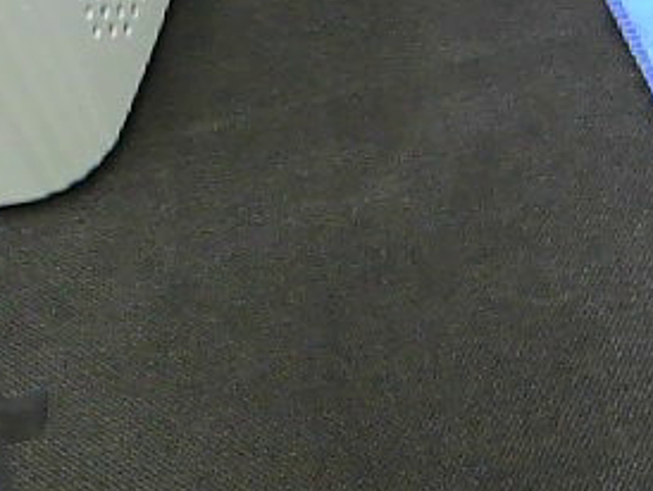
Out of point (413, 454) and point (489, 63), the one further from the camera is point (489, 63).
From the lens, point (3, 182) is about 0.441 m away.
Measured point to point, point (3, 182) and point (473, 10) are 0.201 m apart.
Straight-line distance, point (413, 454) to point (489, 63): 0.165 m.
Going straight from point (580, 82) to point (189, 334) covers 0.178 m.
